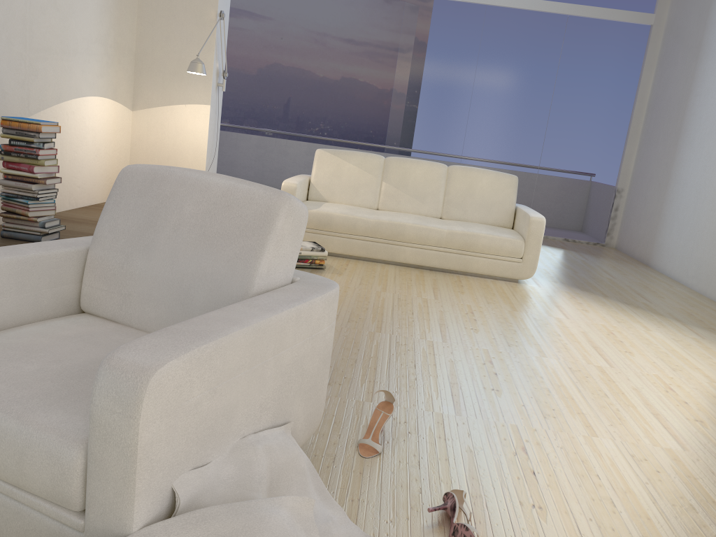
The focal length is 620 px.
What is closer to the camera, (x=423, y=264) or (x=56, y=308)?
(x=56, y=308)

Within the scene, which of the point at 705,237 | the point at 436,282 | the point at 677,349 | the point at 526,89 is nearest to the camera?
the point at 677,349

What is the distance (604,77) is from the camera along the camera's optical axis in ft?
25.2

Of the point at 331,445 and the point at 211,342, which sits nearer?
the point at 211,342

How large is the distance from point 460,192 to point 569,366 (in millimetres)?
2619

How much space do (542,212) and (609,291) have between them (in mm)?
2991

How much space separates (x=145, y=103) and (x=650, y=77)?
5915 millimetres

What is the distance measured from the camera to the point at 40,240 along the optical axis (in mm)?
3599

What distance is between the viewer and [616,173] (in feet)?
25.9

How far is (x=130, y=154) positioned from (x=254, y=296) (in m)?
4.50

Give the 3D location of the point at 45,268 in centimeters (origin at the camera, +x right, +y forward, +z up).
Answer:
(-92, 182, 0)

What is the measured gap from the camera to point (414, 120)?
7948 millimetres

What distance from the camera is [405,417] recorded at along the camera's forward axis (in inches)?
93.5

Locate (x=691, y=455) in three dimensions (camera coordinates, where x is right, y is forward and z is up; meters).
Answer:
(1.28, 2.38, -0.72)

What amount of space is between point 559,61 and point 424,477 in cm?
693

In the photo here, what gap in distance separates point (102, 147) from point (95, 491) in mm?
4479

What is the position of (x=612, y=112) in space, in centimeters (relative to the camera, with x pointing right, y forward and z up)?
(317, 774, 195)

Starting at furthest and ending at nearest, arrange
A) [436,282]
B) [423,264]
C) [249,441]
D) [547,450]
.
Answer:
[423,264]
[436,282]
[547,450]
[249,441]

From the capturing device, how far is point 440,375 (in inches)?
112

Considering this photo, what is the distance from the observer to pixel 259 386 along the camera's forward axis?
4.97 feet

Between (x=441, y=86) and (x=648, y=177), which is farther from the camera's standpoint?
(x=441, y=86)

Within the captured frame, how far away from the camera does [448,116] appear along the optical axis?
7.90 meters

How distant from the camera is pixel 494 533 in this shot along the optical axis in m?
1.73
